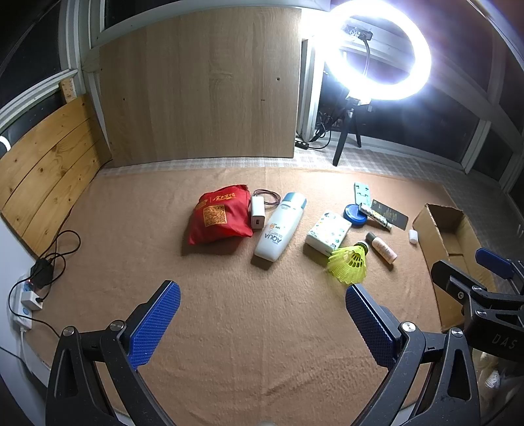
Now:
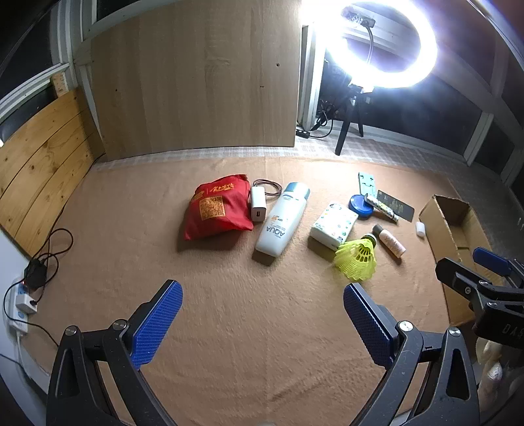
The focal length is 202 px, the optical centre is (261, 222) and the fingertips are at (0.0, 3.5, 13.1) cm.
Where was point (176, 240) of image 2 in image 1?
[181, 244]
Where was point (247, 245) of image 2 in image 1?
[247, 250]
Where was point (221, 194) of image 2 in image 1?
[223, 203]
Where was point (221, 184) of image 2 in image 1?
[223, 194]
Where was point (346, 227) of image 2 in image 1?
[339, 235]
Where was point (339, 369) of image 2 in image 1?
[331, 367]
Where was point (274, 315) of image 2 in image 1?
[270, 315]
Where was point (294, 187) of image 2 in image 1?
[292, 197]
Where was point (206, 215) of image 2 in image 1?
[209, 222]
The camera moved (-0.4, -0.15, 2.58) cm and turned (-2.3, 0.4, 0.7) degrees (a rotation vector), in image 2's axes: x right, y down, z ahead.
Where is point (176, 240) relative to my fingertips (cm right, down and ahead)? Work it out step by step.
In image 1: (181, 244)
Lens distortion: small
With the camera's turn undone = (181, 244) rotated by (2.3, -0.4, -0.7) degrees = (180, 237)
Shift in x = 180 − 176 = 4 px, too small to triangulate
Depth by eye ≈ 31.8 cm
Right of the camera ≈ -14.2 cm
Down from the camera ≈ 3.0 cm
Offset = (right, down, depth) − fingertips = (-14.2, 3.0, 31.8) − (0.0, 3.5, 13.1) = (-14.2, -0.5, 18.7) cm
Is that point where the fingertips would close? no
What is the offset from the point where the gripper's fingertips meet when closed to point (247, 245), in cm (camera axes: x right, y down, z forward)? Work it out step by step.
In image 1: (247, 250)
Lens distortion: small
With the camera's turn undone = (247, 250) rotated by (2.3, -0.4, -0.7) degrees = (246, 242)
Shift in y = 242 − 245 = -3 px, too small to triangulate
Depth by eye ≈ 31.4 cm
Right of the camera = (x − centre x) × depth / focal length = (247 − 261) × 31.4 / 202 = -2.2 cm
Down from the camera = (y − centre y) × depth / focal length = (245 − 222) × 31.4 / 202 = 3.6 cm
Offset = (right, down, depth) − fingertips = (-2.2, 3.6, 31.4) − (0.0, 3.5, 13.1) = (-2.2, 0.1, 18.3) cm
Is that point where the fingertips would close? no
